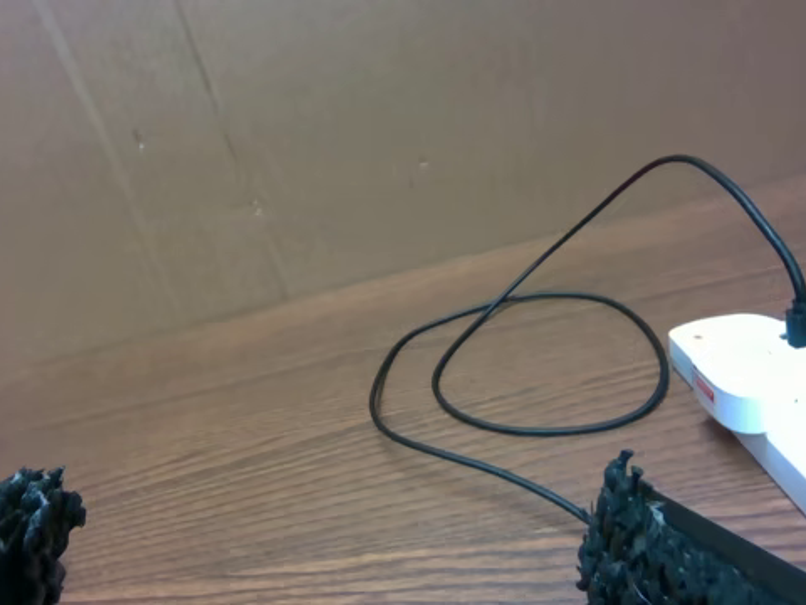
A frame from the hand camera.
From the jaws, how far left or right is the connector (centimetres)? Right by 22.5 cm
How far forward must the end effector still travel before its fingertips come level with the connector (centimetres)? Approximately 16.0 cm
